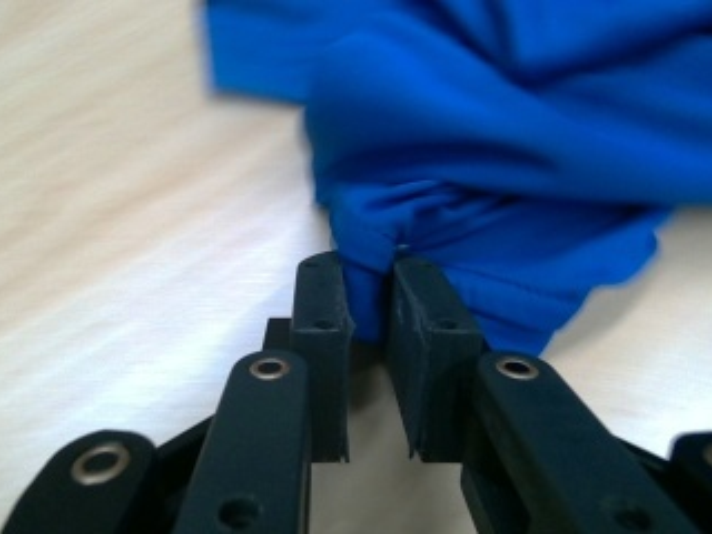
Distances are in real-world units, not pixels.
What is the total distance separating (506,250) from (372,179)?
0.113ft

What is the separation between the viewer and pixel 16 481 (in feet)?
0.331

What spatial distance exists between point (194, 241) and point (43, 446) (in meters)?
0.060

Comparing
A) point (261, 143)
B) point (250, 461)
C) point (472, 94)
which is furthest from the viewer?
point (261, 143)

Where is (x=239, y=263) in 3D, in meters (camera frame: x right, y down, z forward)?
(-0.030, -0.001, 0.122)

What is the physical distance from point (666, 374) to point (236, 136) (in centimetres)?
12.3

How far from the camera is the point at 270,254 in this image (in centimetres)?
12.3

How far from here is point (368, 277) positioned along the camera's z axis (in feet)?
0.325

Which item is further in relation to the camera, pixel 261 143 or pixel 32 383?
pixel 261 143

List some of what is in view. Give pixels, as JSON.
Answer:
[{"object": "blue cloth", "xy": [535, 134]}]

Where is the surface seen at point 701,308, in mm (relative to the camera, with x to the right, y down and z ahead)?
(78, 9, 115)

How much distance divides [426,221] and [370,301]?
0.074 feet

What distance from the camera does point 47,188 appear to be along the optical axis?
13.4 centimetres

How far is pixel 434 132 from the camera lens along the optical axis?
0.112 metres

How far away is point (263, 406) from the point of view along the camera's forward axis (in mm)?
61

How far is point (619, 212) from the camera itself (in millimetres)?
108

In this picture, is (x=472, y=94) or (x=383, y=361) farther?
(x=472, y=94)

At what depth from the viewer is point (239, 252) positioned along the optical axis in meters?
0.124
